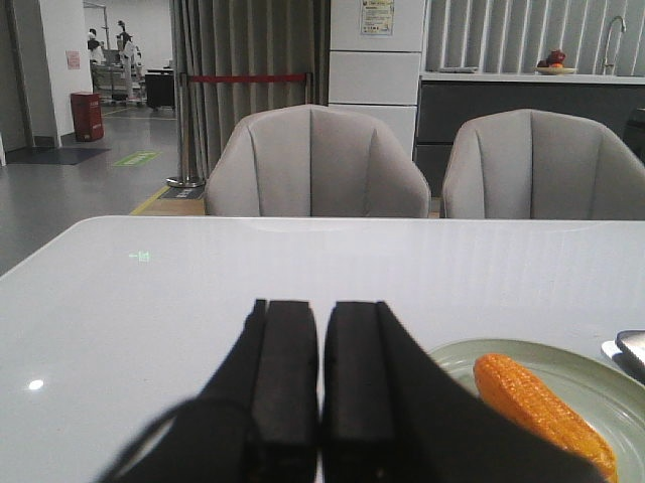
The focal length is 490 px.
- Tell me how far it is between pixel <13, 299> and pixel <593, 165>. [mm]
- 1155 mm
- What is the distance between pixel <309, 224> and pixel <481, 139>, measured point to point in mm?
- 537 mm
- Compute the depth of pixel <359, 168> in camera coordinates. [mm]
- 1145 mm
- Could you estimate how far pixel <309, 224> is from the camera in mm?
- 863 mm
